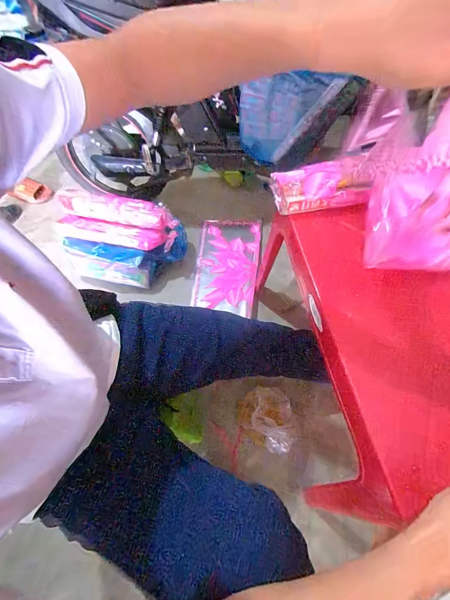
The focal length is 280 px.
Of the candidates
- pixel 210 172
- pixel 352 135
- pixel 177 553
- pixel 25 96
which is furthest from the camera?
pixel 210 172

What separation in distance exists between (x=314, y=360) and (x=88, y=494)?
0.531m

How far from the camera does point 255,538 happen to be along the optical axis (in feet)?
1.161

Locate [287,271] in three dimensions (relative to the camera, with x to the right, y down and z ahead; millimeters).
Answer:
(258, -119, 1147)

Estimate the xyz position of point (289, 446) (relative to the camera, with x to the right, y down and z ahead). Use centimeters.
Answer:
(17.9, 40.7, 76.9)

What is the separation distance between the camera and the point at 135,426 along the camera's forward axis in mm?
524

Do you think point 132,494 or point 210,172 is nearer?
point 132,494

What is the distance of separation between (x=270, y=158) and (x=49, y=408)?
3.196 feet

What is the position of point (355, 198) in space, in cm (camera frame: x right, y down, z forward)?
(26.4, -20.6, 55.8)

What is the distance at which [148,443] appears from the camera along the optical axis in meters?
0.496

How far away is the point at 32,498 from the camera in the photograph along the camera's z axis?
0.810 ft

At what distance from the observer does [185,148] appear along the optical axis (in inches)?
40.44

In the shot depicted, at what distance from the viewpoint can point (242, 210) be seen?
1.395 metres

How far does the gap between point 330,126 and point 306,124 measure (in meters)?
0.074

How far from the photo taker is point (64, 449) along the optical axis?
0.296m

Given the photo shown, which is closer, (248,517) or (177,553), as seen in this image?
(177,553)

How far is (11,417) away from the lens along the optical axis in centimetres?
25.6

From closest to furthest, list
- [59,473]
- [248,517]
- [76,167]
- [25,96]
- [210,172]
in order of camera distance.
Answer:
[25,96] < [59,473] < [248,517] < [76,167] < [210,172]

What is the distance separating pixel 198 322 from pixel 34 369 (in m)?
0.409

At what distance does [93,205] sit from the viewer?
97.2 cm

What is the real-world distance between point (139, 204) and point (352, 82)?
28.89 inches

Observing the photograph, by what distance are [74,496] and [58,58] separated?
543mm

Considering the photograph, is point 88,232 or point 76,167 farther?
point 76,167
